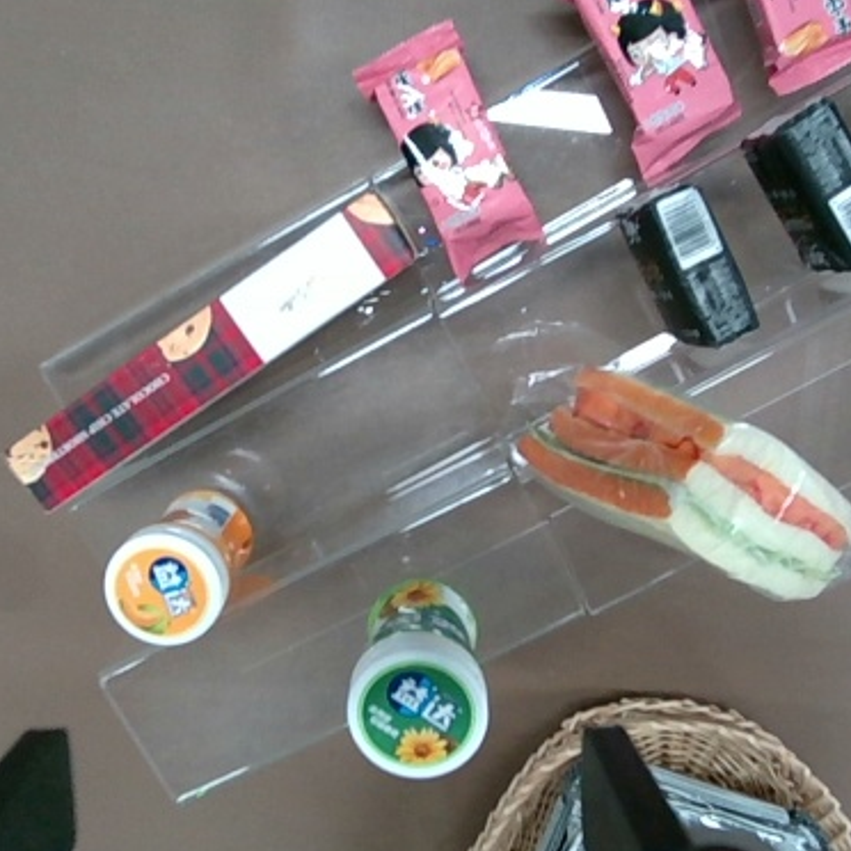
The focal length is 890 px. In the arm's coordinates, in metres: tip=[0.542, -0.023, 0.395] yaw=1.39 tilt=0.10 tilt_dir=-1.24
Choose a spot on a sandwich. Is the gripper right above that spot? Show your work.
Sandwich: pixel (650, 465)
Where the gripper would land: (432, 407)
Offset right in the picture ≈ 0.087 m
Offset up in the picture ≈ 0.013 m (measured in the arm's xy plane; from this camera angle, the point appears below the landing spot)
Picture right, in the arm's axes = (cos(yaw), sin(yaw)) = (cos(1.39), sin(1.39)) = (0.180, 0.984)
Picture up, in the arm's axes = (-sin(yaw), cos(yaw)) = (-0.984, 0.180)
Move = offset right × picture right + offset up × picture up = 0.087 × (0.180, 0.984) + 0.013 × (-0.984, 0.180) = (0.003, 0.088) m
New position = tip + move = (0.542, -0.023) + (0.003, 0.088) = (0.545, 0.065) m
Length of the move = √(0.003² + 0.088²) = 0.088 m
Lined up (within 0.02 m)? 0.088 ≥ 0.02, so no
